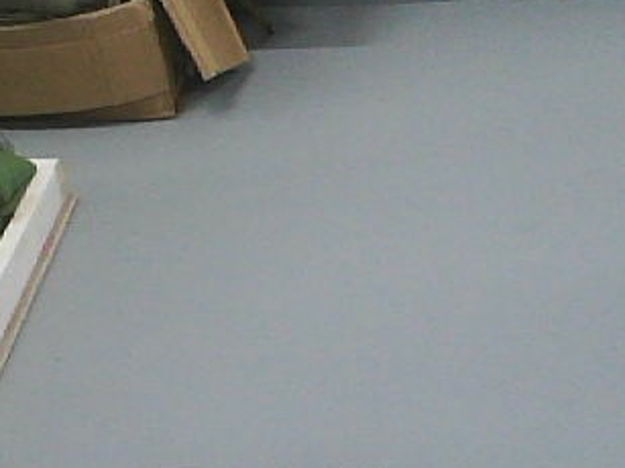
In camera coordinates, the point at (536, 251) has a depth of 1.67 m.
The distance between the camera and the point at (499, 232) comes out to 1.71 m.
From the viewpoint of this photo, the point at (245, 330) is 1.54 m away.
